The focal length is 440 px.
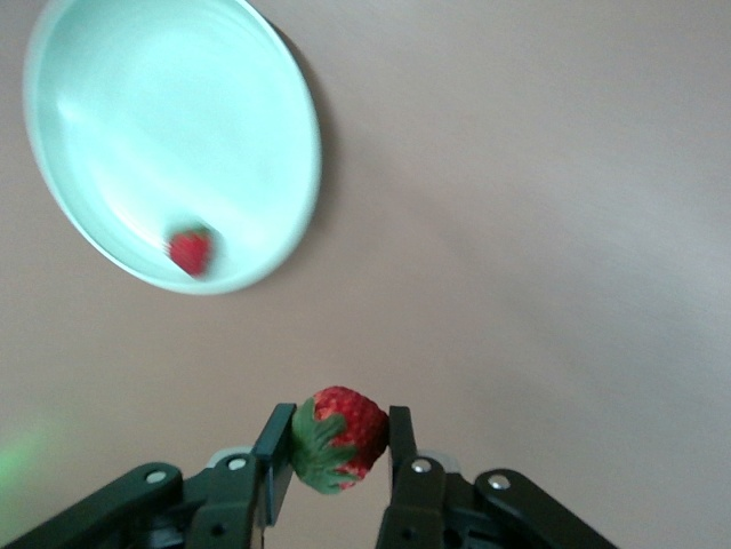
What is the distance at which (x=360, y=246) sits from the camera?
306 millimetres

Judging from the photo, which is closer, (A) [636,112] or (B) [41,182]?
(A) [636,112]

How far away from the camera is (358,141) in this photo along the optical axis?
0.281m

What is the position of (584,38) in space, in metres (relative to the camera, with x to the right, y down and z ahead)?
(0.118, -0.132, 0.240)

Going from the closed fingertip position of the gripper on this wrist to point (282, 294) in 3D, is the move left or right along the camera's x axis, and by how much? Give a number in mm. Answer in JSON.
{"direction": "left", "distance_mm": 54}

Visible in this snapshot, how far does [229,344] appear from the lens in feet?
1.174

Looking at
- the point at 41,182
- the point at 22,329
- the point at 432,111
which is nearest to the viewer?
the point at 432,111

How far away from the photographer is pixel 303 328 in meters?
0.339

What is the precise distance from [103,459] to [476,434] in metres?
0.368

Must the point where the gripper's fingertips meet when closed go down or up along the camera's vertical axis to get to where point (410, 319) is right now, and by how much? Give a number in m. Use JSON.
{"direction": "up", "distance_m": 0.033}

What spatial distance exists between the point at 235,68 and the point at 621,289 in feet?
0.930

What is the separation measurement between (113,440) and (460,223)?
0.389 m

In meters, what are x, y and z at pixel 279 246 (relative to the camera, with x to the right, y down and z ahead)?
(-0.059, -0.022, 0.292)

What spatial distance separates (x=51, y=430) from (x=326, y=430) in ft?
1.460

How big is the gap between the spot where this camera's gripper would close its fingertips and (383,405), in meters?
0.191

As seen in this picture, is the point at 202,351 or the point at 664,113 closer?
the point at 664,113

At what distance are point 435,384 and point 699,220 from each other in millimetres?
200

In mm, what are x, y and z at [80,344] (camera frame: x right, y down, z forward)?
(-256, 58, 389)

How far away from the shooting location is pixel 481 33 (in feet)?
0.814

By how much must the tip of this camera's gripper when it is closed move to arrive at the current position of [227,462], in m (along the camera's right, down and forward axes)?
(-0.027, -0.013, -0.046)

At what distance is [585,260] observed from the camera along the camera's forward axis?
0.924 feet

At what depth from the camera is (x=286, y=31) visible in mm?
267

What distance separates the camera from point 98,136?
0.307 metres

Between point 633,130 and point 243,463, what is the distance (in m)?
0.264

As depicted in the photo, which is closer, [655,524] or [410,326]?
[410,326]

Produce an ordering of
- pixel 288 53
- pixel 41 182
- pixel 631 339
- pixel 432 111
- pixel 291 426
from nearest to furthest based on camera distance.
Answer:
pixel 291 426 → pixel 288 53 → pixel 432 111 → pixel 631 339 → pixel 41 182

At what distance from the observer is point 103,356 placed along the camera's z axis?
1.276 ft
